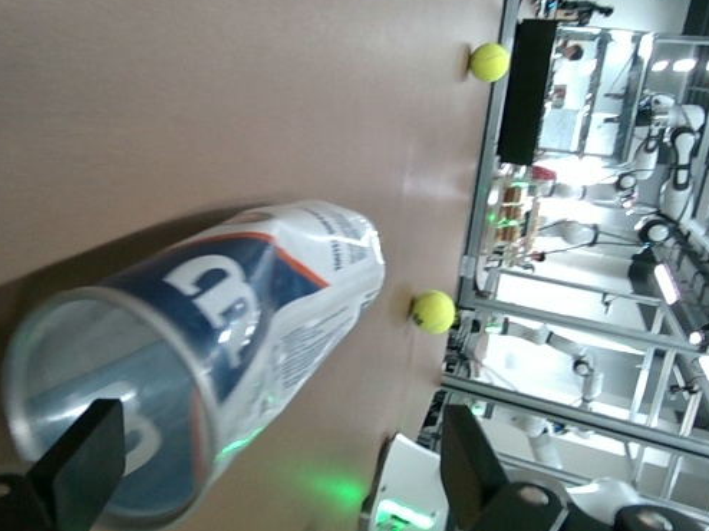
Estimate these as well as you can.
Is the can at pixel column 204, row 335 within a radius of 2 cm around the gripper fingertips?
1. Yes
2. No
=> 2
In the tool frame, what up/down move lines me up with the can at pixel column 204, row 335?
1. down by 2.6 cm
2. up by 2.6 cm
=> 2
